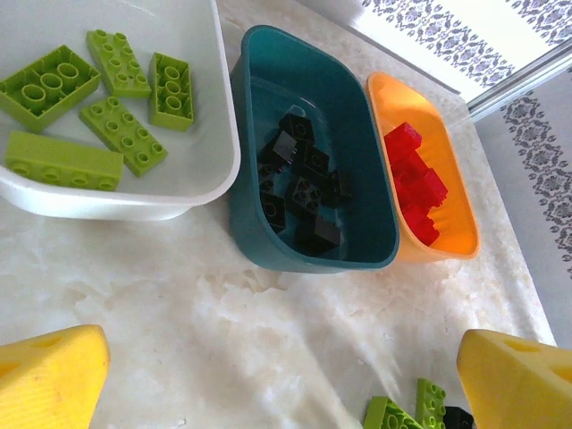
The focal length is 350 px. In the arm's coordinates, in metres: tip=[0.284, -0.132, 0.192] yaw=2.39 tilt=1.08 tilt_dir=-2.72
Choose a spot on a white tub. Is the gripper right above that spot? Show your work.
White tub: at (134, 206)
Spot straight below the gripper: (118, 378)
Offset right in the picture ~ -0.023 m (measured in the arm's xy plane; from this camera angle, the point appears right of the landing spot)
Offset up in the picture ~ 0.092 m
Picture right, in the arm's axes = (cos(yaw), sin(yaw)) = (cos(2.39), sin(2.39)) = (-0.731, 0.683)
Picture up, in the arm's axes = (-sin(yaw), cos(yaw)) = (-0.683, -0.731)
Move = offset right * picture right + offset up * picture up = -0.023 * (-0.731, 0.683) + 0.092 * (-0.683, -0.731) = (-0.046, -0.083) m
New position = tip + move = (0.284, -0.132) + (-0.046, -0.083) = (0.238, -0.215) m
Length of the move = sqrt((-0.046)**2 + (-0.083)**2) = 0.095 m
Lined up (within 0.02 m)? 0.095 >= 0.02, so no
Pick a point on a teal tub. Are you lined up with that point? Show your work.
Teal tub: at (295, 80)
Spot straight below the gripper: (118, 378)
Offset right in the picture ~ 0.118 m
Offset up in the picture ~ 0.320 m
Picture right, in the arm's axes = (cos(yaw), sin(yaw)) = (cos(2.39), sin(2.39)) = (-0.731, 0.683)
Picture up, in the arm's axes = (-sin(yaw), cos(yaw)) = (-0.683, -0.731)
Move = offset right * picture right + offset up * picture up = 0.118 * (-0.731, 0.683) + 0.320 * (-0.683, -0.731) = (-0.305, -0.153) m
New position = tip + move = (0.284, -0.132) + (-0.305, -0.153) = (-0.021, -0.285) m
Length of the move = sqrt((-0.305)**2 + (-0.153)**2) = 0.341 m
Lined up (within 0.02 m)? 0.341 >= 0.02, so no
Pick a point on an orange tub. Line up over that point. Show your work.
Orange tub: at (461, 233)
Spot straight below the gripper: (118, 378)
Offset right in the picture ~ 0.367 m
Offset up in the picture ~ 0.184 m
Picture right, in the arm's axes = (cos(yaw), sin(yaw)) = (cos(2.39), sin(2.39)) = (-0.731, 0.683)
Picture up, in the arm's axes = (-sin(yaw), cos(yaw)) = (-0.683, -0.731)
Move = offset right * picture right + offset up * picture up = 0.367 * (-0.731, 0.683) + 0.184 * (-0.683, -0.731) = (-0.394, 0.116) m
New position = tip + move = (0.284, -0.132) + (-0.394, 0.116) = (-0.110, -0.016) m
Length of the move = sqrt((-0.394)**2 + 0.116**2) = 0.411 m
Already lined up (within 0.02 m)? 0.411 >= 0.02, so no
